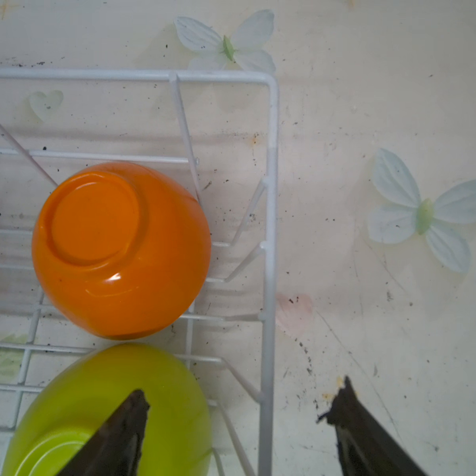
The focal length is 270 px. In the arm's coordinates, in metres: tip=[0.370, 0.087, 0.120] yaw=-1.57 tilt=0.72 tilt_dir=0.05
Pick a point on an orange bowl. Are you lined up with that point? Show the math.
Orange bowl: at (121, 233)
Spot straight below the gripper: (242, 361)
Gap right in the image ≈ -0.063 m
Gap up in the image ≈ 0.071 m
Image right, in the arm's axes = (cos(yaw), sin(yaw)) = (cos(-1.57), sin(-1.57)) = (0.001, -1.000)
Image up, in the arm's axes = (-sin(yaw), cos(yaw)) = (1.000, 0.001)
Move = gap right × image right + gap up × image up = -0.063 × (0.001, -1.000) + 0.071 × (1.000, 0.001) = (0.071, 0.063) m
New position = tip + move = (0.370, 0.087) + (0.071, 0.063) = (0.441, 0.150) m
Length of the move = √(0.071² + 0.063²) = 0.095 m
Lined up (within 0.02 m)? 0.095 ≥ 0.02, so no
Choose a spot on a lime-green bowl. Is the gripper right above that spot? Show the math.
Lime-green bowl: at (76, 402)
Spot straight below the gripper: (242, 361)
Gap right in the image ≈ -0.078 m
Gap up in the image ≈ -0.008 m
Image right, in the arm's axes = (cos(yaw), sin(yaw)) = (cos(-1.57), sin(-1.57)) = (0.001, -1.000)
Image up, in the arm's axes = (-sin(yaw), cos(yaw)) = (1.000, 0.001)
Move = gap right × image right + gap up × image up = -0.078 × (0.001, -1.000) + (-0.008) × (1.000, 0.001) = (-0.008, 0.078) m
New position = tip + move = (0.370, 0.087) + (-0.008, 0.078) = (0.362, 0.165) m
Length of the move = √((-0.008)² + 0.078²) = 0.078 m
Lined up (within 0.02 m)? 0.078 ≥ 0.02, so no
